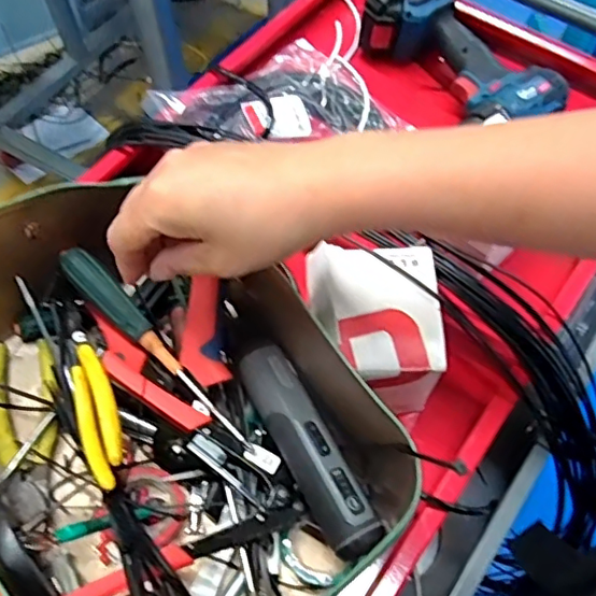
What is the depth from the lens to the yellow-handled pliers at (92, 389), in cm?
41.9
